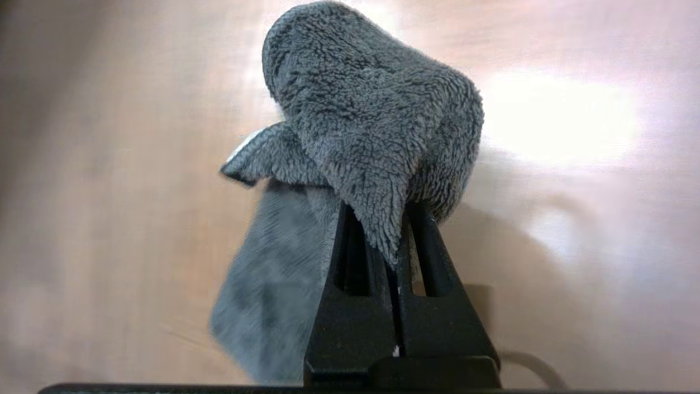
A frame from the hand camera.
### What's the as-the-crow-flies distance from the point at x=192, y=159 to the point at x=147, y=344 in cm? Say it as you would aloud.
twelve centimetres

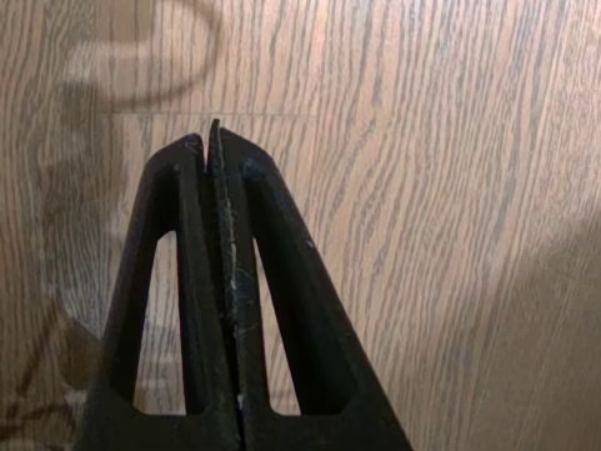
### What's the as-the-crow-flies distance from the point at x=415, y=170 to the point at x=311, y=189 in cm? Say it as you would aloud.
six centimetres

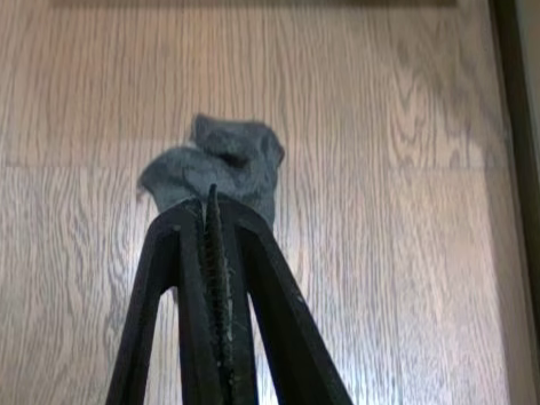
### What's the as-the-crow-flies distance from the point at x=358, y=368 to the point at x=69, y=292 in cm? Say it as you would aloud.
twenty-eight centimetres

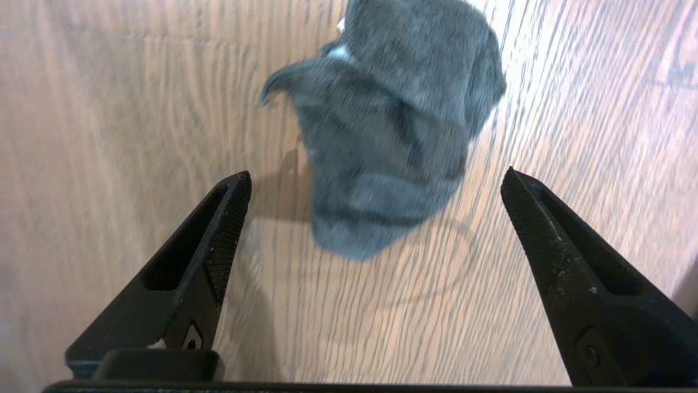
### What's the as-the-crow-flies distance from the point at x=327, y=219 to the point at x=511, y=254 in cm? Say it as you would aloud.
sixteen centimetres

